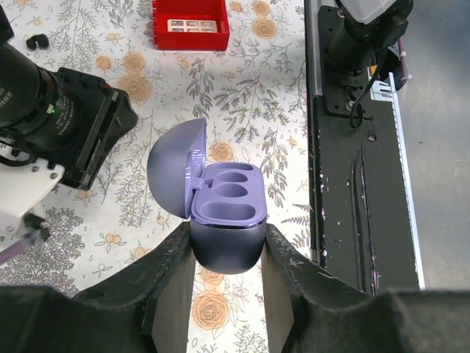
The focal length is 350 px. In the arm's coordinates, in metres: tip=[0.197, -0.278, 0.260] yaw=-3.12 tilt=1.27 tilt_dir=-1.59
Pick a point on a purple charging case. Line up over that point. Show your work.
Purple charging case: pixel (212, 193)
Where the gripper would land: (227, 230)
Gap right in the picture ≈ -0.009 m
Gap up in the picture ≈ 0.006 m
Picture right, in the arm's axes = (cos(yaw), sin(yaw)) = (cos(-3.12), sin(-3.12)) = (-1.000, -0.022)
Picture up, in the arm's axes = (-sin(yaw), cos(yaw)) = (0.022, -1.000)
Move = gap right · picture right + gap up · picture up = -0.009 · (-1.000, -0.022) + 0.006 · (0.022, -1.000) = (0.009, -0.006) m
Target = tip + move = (0.197, -0.278) + (0.009, -0.006) = (0.206, -0.284) m
Length of the move = √(0.009² + (-0.006)²) = 0.011 m
Already lined up (within 0.02 m)? 0.011 < 0.02, so yes
